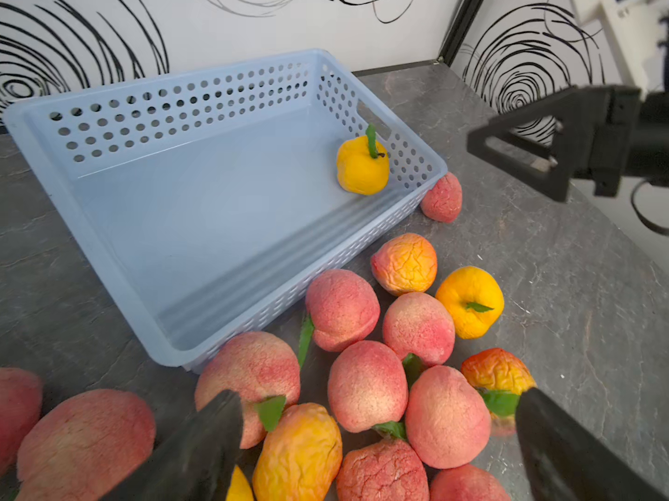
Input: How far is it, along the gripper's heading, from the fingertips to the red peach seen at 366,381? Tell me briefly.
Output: 10.0 cm.
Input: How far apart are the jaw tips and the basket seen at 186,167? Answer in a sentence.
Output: The fingertips are 36.3 cm from the basket.
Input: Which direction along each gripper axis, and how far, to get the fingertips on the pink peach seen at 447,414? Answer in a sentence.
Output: Head 5.3 cm right, 14.1 cm down and 8.9 cm forward.
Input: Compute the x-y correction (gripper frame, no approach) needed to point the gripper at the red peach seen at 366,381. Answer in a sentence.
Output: The in-plane displacement from the gripper axis to the red peach seen at 366,381 amounts to 0.8 cm left and 11.9 cm down.
